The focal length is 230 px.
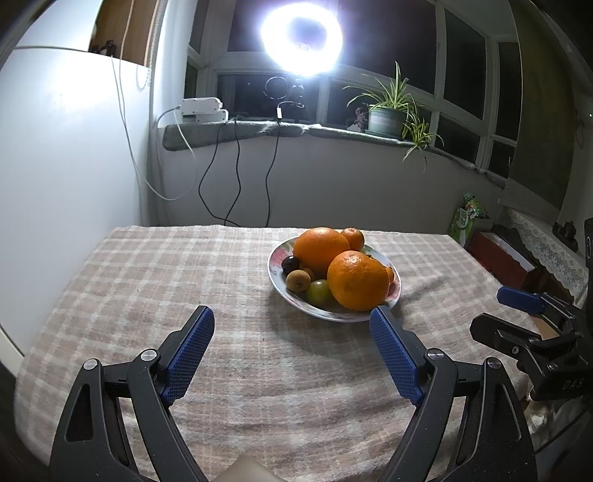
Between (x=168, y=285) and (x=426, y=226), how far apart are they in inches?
36.92

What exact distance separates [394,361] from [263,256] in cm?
29.4

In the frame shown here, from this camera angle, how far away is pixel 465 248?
0.785m

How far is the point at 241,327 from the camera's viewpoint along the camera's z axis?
0.236m

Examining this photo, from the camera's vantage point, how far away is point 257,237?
16.05 inches

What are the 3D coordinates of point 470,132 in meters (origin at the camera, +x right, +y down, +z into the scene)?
(1.562, -0.999, 1.348)

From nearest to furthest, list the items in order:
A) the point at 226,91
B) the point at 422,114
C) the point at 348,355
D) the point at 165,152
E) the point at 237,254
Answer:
1. the point at 348,355
2. the point at 237,254
3. the point at 165,152
4. the point at 226,91
5. the point at 422,114

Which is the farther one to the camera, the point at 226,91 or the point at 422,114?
the point at 422,114

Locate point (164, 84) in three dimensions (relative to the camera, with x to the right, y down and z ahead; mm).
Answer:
(-421, -534, 522)

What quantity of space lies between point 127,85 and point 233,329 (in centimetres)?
60.3

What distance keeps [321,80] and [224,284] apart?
137.0 centimetres

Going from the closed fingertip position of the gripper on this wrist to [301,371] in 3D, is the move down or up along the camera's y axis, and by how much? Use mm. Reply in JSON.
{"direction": "down", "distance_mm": 83}

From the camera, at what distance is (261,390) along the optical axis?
17.2cm

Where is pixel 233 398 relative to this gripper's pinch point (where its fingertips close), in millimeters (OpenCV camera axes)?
(-51, 97, 31)

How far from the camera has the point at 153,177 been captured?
599mm

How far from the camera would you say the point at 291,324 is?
246 millimetres

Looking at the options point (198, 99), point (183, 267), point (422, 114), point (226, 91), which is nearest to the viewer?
point (183, 267)

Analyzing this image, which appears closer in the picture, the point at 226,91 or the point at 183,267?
the point at 183,267

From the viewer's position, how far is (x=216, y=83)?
106.5cm

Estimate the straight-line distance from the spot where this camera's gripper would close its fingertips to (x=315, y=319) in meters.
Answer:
0.138

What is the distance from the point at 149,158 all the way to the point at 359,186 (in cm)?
68.0

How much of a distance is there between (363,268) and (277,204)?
0.526 metres

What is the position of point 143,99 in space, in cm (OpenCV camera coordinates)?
(-41.8, -41.2, 43.8)

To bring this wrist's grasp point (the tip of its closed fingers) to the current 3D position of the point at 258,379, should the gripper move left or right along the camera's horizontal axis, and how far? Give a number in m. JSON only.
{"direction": "left", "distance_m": 0.031}

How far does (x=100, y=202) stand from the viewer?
1.159 feet

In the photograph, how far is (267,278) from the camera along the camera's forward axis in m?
0.316

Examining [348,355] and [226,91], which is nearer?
[348,355]
